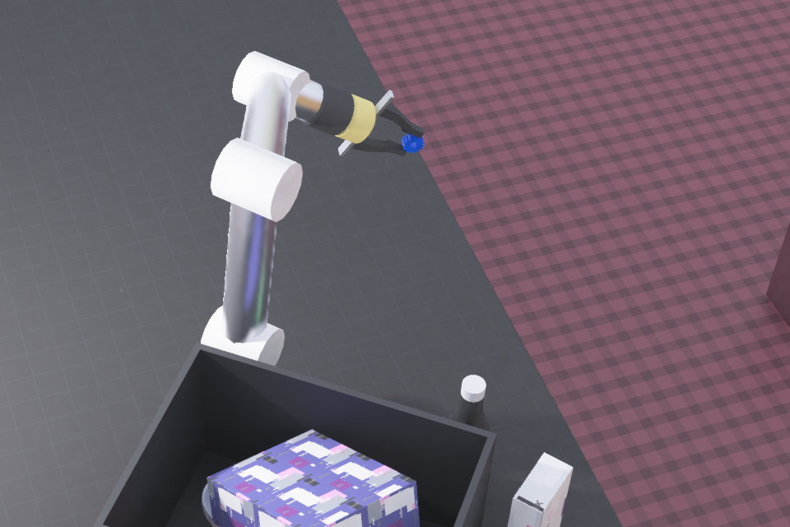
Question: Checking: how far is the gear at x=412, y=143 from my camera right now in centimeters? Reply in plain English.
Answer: Approximately 250 cm.

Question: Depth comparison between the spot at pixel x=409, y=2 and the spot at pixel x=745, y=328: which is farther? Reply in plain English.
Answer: My answer is the spot at pixel x=409, y=2.

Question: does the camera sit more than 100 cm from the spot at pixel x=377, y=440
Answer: yes

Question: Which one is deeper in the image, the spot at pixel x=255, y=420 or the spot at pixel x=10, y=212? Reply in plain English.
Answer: The spot at pixel x=10, y=212, by depth.

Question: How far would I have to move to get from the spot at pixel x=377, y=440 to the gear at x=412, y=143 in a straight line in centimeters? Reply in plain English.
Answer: I'd say 58 cm.

